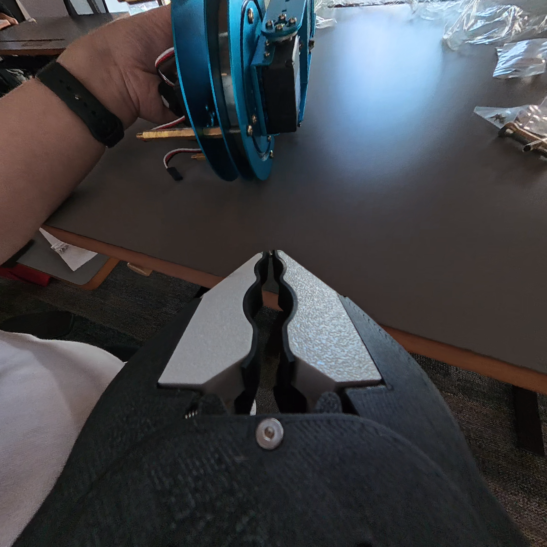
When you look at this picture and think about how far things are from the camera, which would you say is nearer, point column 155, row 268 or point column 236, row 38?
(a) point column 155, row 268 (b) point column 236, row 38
(b) point column 236, row 38
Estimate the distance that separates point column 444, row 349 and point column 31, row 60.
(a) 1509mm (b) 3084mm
(b) 3084mm
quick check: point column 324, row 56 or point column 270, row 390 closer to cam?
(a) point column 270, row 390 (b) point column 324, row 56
(b) point column 324, row 56
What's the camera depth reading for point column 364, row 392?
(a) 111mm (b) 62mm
(b) 62mm
